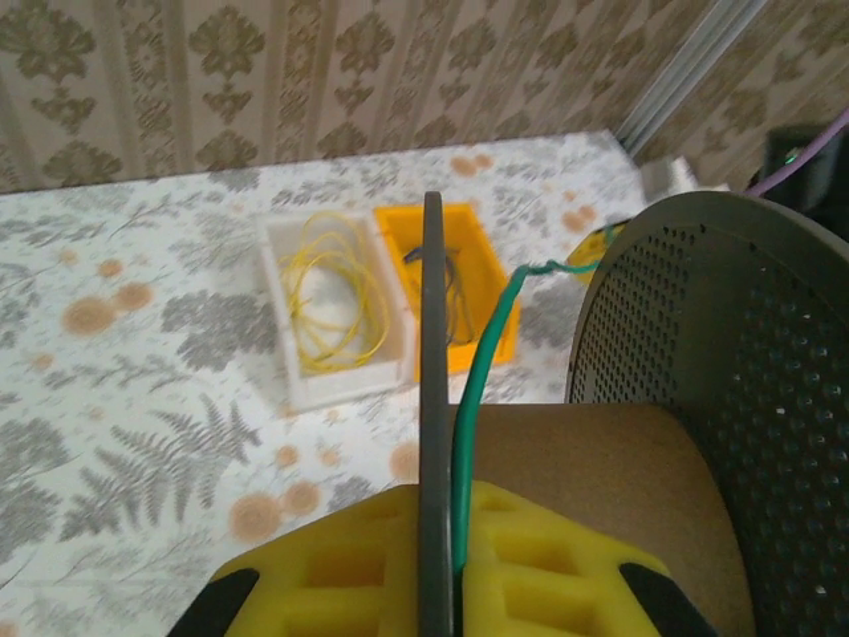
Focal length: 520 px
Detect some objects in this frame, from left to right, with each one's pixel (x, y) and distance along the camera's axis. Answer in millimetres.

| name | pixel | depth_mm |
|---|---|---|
| white plastic tray | [279, 236] | 499 |
| yellow cable | [323, 347] | 525 |
| orange plastic tray | [482, 276] | 582 |
| gray perforated basket | [728, 313] | 119 |

